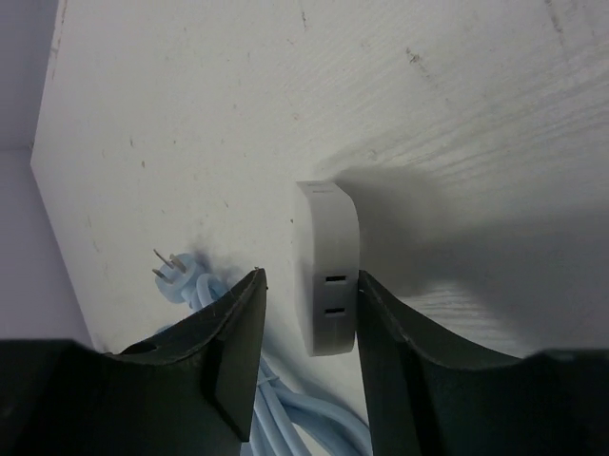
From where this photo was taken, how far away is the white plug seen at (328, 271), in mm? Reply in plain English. The white plug seen at (328, 271) is at a depth of 134 mm.
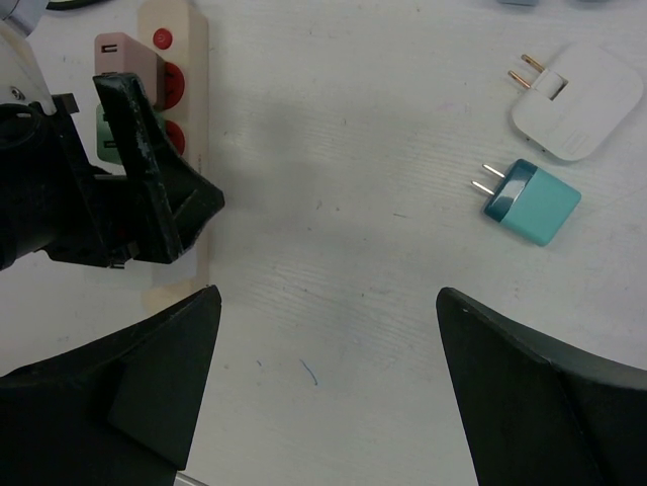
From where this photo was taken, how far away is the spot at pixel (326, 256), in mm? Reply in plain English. The spot at pixel (326, 256) is at a depth of 312 mm.
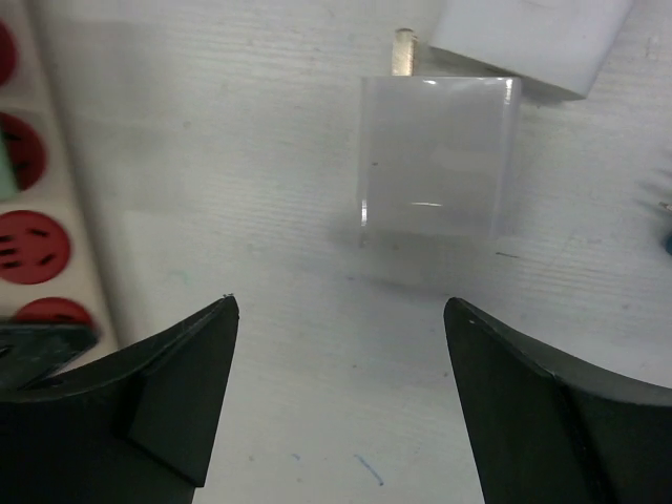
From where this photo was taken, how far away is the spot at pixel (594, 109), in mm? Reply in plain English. The spot at pixel (594, 109) is at a depth of 151 mm.
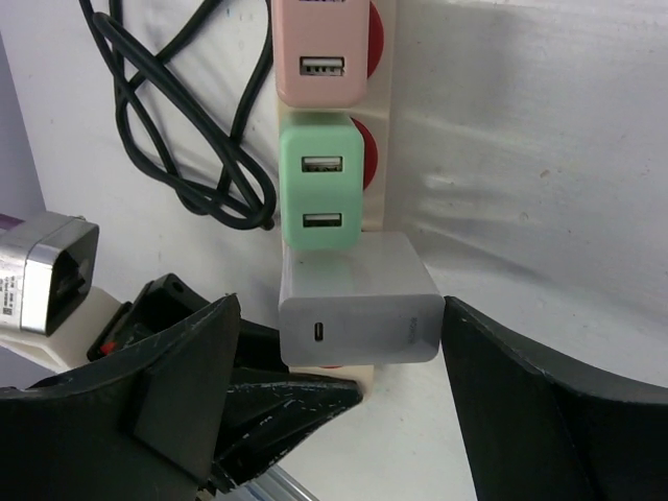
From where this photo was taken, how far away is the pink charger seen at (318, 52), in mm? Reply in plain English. The pink charger seen at (318, 52) is at a depth of 114 mm.
